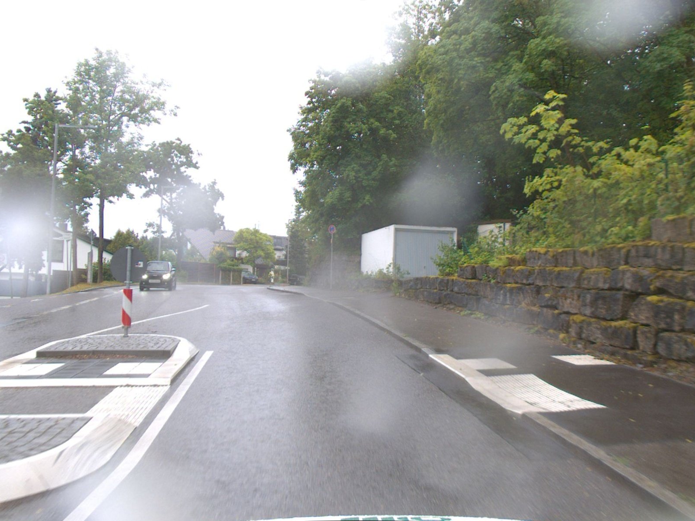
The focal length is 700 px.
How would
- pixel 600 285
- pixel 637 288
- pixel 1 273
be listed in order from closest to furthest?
pixel 1 273
pixel 637 288
pixel 600 285

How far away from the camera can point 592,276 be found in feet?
37.5

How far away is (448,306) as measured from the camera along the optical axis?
18.2 m

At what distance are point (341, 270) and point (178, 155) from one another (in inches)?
1366

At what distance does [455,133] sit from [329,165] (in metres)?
11.1

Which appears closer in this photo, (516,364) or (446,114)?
(516,364)

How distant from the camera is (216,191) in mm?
68151

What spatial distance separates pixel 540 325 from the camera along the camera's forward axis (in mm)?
12964

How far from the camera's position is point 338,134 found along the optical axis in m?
36.4

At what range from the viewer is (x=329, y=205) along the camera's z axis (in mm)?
38249

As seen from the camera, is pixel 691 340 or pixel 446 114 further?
pixel 446 114

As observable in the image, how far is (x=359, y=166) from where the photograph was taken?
118 ft

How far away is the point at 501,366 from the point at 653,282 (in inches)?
102

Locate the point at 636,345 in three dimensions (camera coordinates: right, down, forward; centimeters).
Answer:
(403, 113, 971)

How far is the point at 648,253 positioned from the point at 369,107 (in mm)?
29707

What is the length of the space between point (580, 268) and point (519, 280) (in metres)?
2.57

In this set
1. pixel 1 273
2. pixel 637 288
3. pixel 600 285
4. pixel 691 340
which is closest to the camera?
pixel 1 273

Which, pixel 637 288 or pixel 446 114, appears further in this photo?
pixel 446 114

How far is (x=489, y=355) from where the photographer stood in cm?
990

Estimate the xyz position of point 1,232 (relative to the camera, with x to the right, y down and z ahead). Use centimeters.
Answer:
(-240, -18, 490)

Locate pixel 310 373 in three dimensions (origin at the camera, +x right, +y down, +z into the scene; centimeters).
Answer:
(-47, 137, 898)

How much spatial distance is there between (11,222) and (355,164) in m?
31.1

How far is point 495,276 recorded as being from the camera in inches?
639
